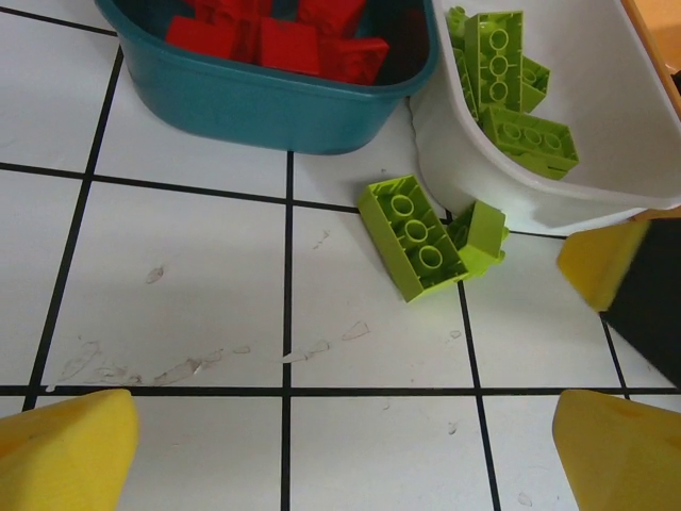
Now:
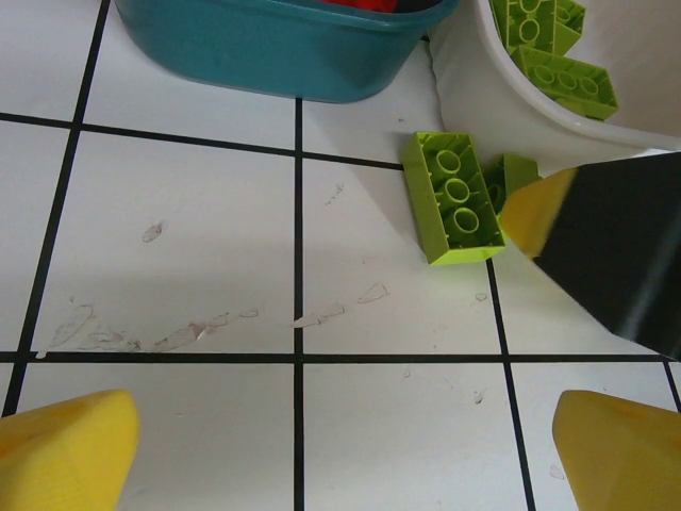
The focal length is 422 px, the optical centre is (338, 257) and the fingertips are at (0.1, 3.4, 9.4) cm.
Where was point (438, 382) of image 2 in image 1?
[415, 414]
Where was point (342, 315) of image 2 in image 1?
[327, 351]
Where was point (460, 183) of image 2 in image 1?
[417, 223]
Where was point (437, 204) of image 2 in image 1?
[401, 247]
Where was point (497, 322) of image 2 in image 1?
[470, 357]
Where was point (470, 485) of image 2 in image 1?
out of view
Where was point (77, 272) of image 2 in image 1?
[84, 312]
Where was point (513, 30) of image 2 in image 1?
[484, 90]
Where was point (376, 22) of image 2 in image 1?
[358, 94]
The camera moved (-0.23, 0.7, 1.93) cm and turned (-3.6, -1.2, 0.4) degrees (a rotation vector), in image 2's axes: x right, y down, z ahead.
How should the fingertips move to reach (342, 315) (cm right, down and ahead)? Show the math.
In image 1: (327, 351)
Lens distortion: small
Without the rotation = (327, 351) rotated by (3.6, 1.2, -0.4) degrees = (336, 324)
Shift in y = 324 − 315 = 9 px, too small to triangulate
Depth ≈ 18.6 cm
Right of the camera = (x − centre x) × depth / focal length = (342 − 338) × 18.6 / 422 = 0.2 cm
Down from the camera = (y − centre y) × depth / focal length = (315 − 257) × 18.6 / 422 = 2.6 cm
From the fingertips = (right, down, depth) − fingertips = (0.2, 2.6, 18.6) − (0.1, 3.4, 9.4) = (0.1, -0.8, 9.2) cm
Is that point where the fingertips would close? no
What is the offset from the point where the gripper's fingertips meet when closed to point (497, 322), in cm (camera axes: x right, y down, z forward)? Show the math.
In image 1: (470, 357)
Lens distortion: small
Without the rotation = (470, 357) rotated by (3.6, 1.2, -0.4) degrees = (479, 329)
Shift in x = 479 − 497 = -18 px
Pixels from centre = 479 − 338 = 141 px
Depth = (focal length × move right − pixels from centre × move ahead) / shift = (422 × (-0.23) − 141 × 1.93) / (-18) = (-97.06 − 272.13) / (-18) = -369.19 / (-18) = 20.5 cm
Right of the camera = (x − centre x) × depth / focal length = (497 − 338) × 20.5 / 422 = 7.7 cm
Down from the camera = (y − centre y) × depth / focal length = (322 − 257) × 20.5 / 422 = 3.2 cm
From the fingertips = (right, down, depth) − fingertips = (7.7, 3.2, 20.5) − (0.1, 3.4, 9.4) = (7.6, -0.2, 11.1) cm
Is that point where the fingertips would close? no
